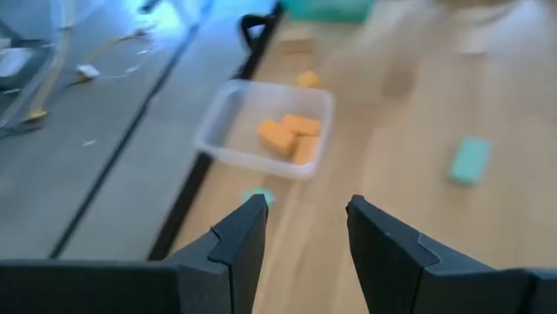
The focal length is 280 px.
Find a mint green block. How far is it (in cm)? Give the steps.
Pixel: (471, 161)
Edges: (457, 155), (486, 166)
Size in the image = sqrt((486 - 457)^2 + (166 - 155)^2) = 31 px
True size: about 4.0 cm
Depth = focal length * true size / size in the image = 280 * 4.0 / 31 = 36.1 cm
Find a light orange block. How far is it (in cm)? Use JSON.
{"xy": [305, 153], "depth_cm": 42.8}
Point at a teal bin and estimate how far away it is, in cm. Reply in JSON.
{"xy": [349, 13], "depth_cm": 56.7}
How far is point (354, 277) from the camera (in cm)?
34.1
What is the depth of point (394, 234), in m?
0.072
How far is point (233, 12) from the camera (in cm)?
222.9
